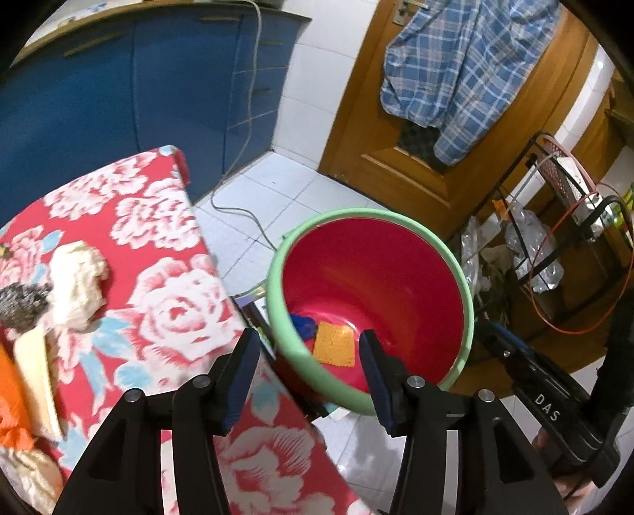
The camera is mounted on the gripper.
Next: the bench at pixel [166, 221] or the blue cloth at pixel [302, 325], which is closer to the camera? the bench
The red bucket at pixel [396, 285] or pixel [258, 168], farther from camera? pixel [258, 168]
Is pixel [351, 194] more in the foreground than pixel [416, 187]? no
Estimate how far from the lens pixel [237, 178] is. 1.058 m
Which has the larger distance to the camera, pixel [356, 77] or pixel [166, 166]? pixel [356, 77]
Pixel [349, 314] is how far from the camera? 0.461 m
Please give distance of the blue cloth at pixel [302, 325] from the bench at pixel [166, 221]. 0.285 m
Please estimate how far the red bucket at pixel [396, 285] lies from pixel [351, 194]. 0.924 m
